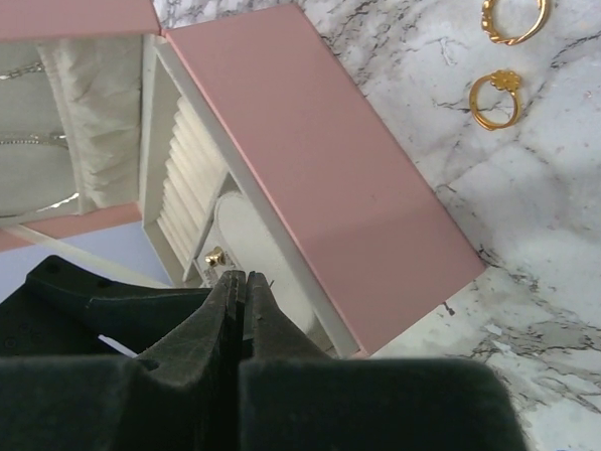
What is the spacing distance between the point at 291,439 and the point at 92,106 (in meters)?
0.252

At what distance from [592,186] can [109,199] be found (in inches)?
12.89

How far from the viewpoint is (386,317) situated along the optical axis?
180 mm

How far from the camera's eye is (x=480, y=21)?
166 mm

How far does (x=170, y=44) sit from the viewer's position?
200mm

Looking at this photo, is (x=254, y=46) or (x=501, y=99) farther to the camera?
(x=254, y=46)

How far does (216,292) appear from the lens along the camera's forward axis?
0.118 meters

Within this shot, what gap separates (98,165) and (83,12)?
130 mm

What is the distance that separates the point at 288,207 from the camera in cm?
18.3

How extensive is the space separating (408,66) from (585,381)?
0.155m

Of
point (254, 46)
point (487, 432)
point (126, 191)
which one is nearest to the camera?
point (487, 432)

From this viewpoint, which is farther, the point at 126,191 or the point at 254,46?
the point at 126,191

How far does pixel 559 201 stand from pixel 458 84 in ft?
0.196

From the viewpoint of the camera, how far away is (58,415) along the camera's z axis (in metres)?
0.029

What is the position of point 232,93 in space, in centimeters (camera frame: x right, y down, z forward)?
(-3.1, -6.0, 19.6)

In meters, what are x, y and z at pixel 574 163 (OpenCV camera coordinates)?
(0.096, -0.022, 0.161)

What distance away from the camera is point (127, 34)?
194 mm

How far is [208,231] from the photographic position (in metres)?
0.279

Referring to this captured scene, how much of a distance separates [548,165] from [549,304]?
6.2 cm

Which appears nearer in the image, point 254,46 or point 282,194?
point 282,194

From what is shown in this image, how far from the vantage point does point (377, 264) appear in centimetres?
18.8

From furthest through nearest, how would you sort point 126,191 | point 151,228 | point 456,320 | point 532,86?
point 151,228, point 126,191, point 456,320, point 532,86

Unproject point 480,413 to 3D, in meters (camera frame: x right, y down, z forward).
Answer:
(0.013, 0.013, 0.032)
